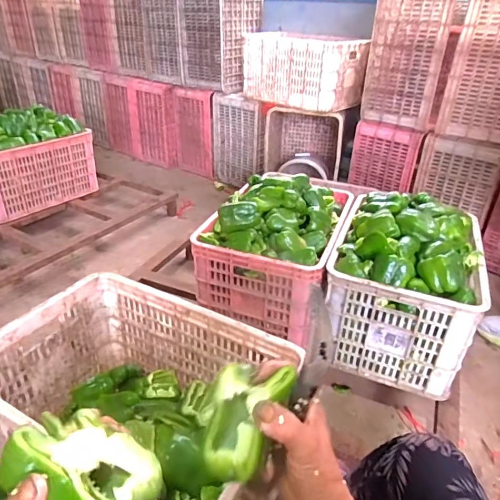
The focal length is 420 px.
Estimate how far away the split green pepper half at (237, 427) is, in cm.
37.0
